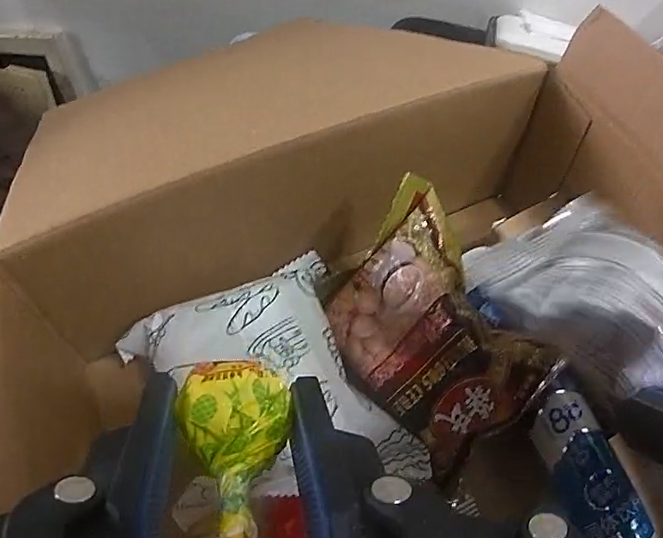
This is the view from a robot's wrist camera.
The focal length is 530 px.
### What's the depth of the surface at 30,310 in this frame?
1: 15.8 cm
2: 22.2 cm
1: 15.8 cm

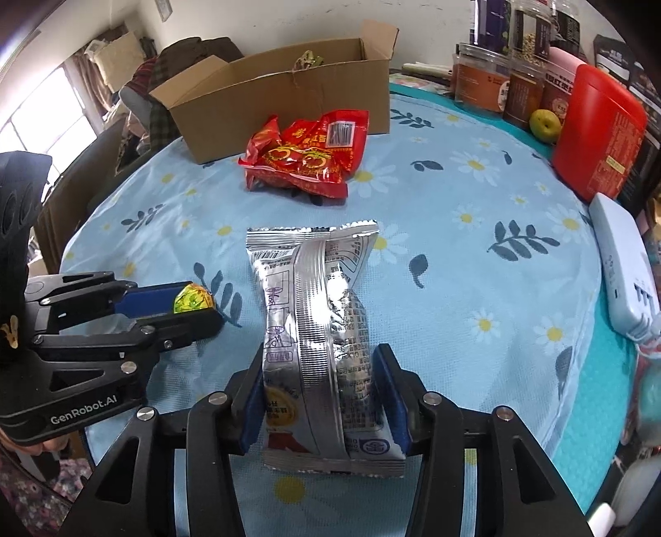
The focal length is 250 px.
### What's the depth of the surface at 376,137 in this frame?
1: 13.9 cm
2: 8.3 cm
3: 38.5 cm
4: 23.1 cm
4: 23.1 cm

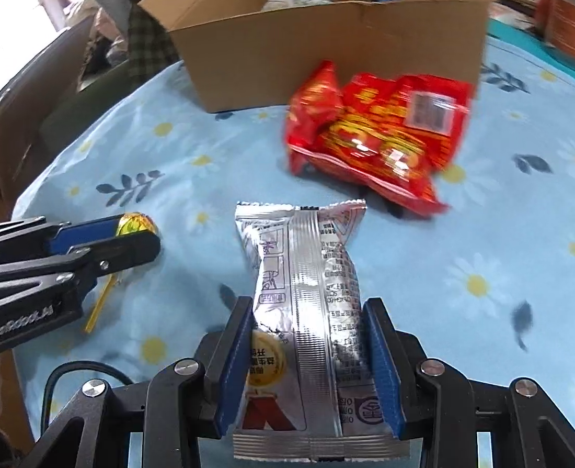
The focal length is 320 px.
### What's the depth of the surface at 536,388 in this frame?
1: 5.6 cm
2: 3.1 cm
1: 5.6 cm

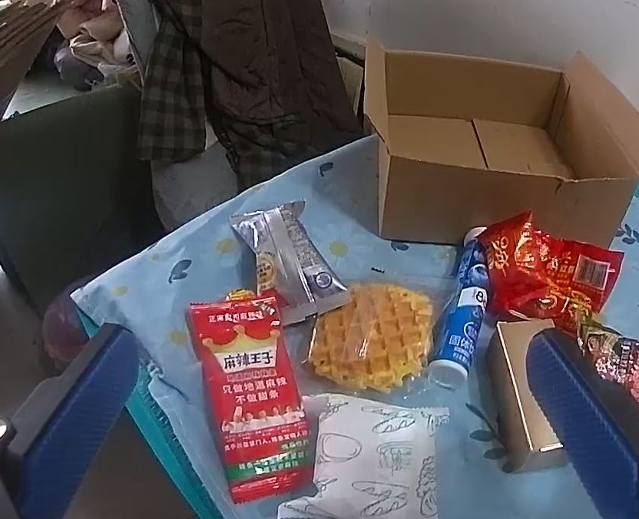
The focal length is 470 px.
### What's the depth of the surface at 461,123 in this frame?
1: 10.8 cm
2: 32.2 cm
3: 55.6 cm
4: 18.6 cm
3: 55.6 cm

